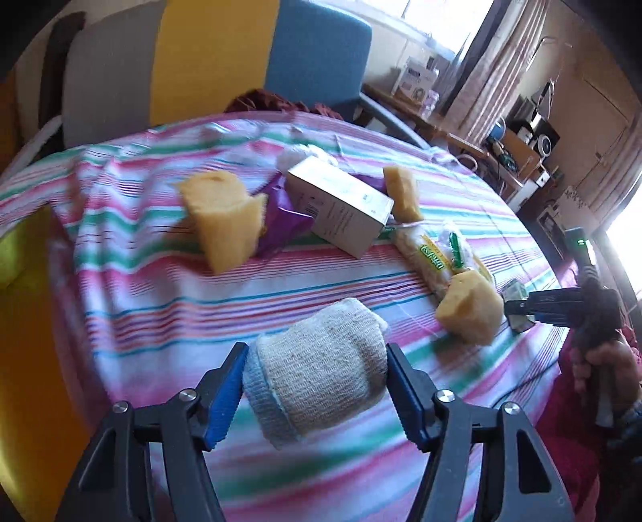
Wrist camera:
What is the Euclidean distance between point (x=327, y=431) and point (x=263, y=169)?
a: 139 mm
b: 69 mm
c: 561 mm
d: 279 mm
Answer:
d
What is the Euclidean distance between point (x=242, y=145) and point (x=212, y=279)?
a: 420 mm
b: 195 mm
c: 91 mm
Answer:
b
What is the Euclidean distance between point (x=248, y=478) and point (x=409, y=160)?
a: 1177 mm
b: 549 mm
c: 256 mm
Answer:
b
Depth reading at point (x=242, y=145)?
a: 536 mm
b: 270 mm
Answer:
b
If you measured from the camera, would point (x=212, y=279) or point (x=327, y=431) be closer?
a: point (x=327, y=431)
b: point (x=212, y=279)
Answer:
a
Point (x=409, y=160) or point (x=248, y=478): which one is nearer the camera?
a: point (x=248, y=478)
b: point (x=409, y=160)
Answer:
a
From the camera, how far is point (x=336, y=259)?
a: 144 mm
b: 230 mm
c: 91 mm
d: 366 mm
Answer:
b
